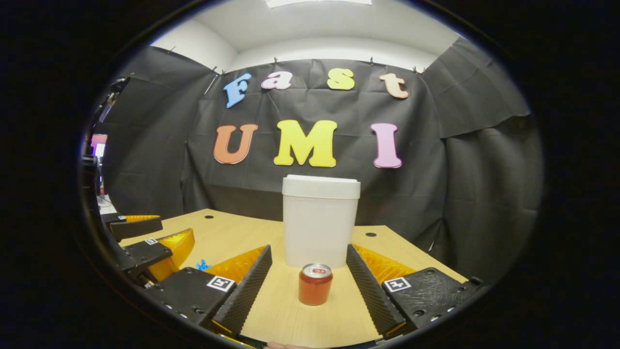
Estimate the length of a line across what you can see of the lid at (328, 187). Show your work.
Physical size ≈ 19.3 cm
Opposite edges: (283, 184), (360, 190)
Size in the image = √((360 - 283)² + (190 - 184)²) = 77 px
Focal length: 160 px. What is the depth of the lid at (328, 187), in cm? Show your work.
Distance = focal length × physical size / size in the image = 160 × 19.3 / 77 = 40.1 cm
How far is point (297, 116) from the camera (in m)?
0.87
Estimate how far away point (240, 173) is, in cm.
86.6
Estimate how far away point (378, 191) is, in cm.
79.7
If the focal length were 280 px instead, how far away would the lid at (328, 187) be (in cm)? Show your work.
Distance = focal length × physical size / size in the image = 280 × 19.3 / 77 = 70.2 cm
